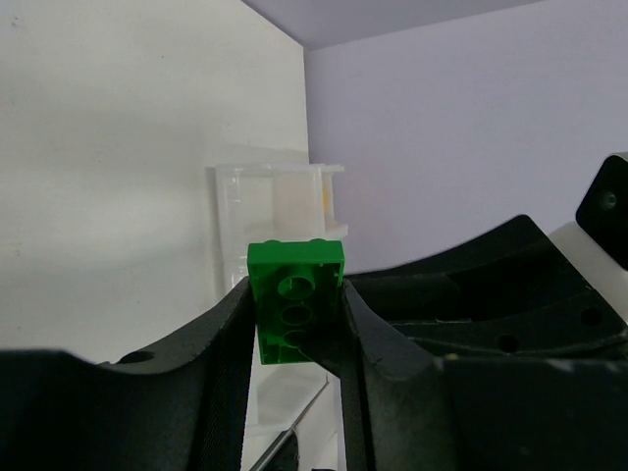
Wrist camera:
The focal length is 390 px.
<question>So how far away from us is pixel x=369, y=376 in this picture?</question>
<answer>0.067 meters from the camera.</answer>
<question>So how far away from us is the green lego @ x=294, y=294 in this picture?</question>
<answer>0.132 meters from the camera.</answer>
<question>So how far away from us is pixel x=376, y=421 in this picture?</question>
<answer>0.056 meters from the camera.</answer>
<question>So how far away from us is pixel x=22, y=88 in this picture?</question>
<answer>0.291 meters from the camera.</answer>
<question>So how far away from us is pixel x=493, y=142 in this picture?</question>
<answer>0.669 meters from the camera.</answer>
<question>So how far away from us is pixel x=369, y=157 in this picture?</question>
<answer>0.762 meters from the camera.</answer>
